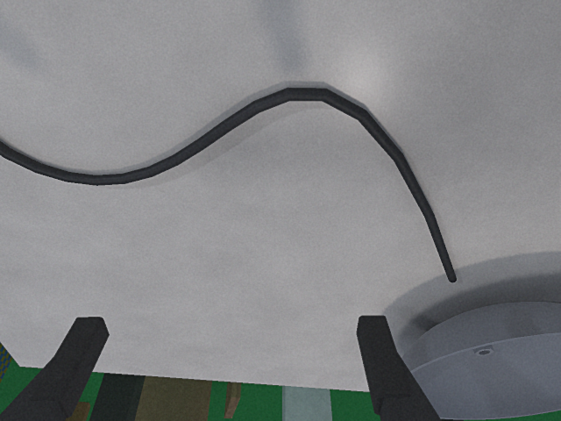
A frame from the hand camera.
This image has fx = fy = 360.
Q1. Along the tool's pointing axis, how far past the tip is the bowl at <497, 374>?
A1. Approximately 11.5 cm.

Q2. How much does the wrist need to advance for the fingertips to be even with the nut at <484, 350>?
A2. Approximately 10.8 cm.

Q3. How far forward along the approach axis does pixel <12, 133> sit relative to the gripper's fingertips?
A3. Approximately 7.5 cm.

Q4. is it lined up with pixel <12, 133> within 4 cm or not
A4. No.

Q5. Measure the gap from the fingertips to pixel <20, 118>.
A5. Approximately 12.2 cm.

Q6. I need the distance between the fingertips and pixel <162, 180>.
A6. Approximately 9.1 cm.

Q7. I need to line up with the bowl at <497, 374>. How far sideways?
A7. Right: 20.2 cm.

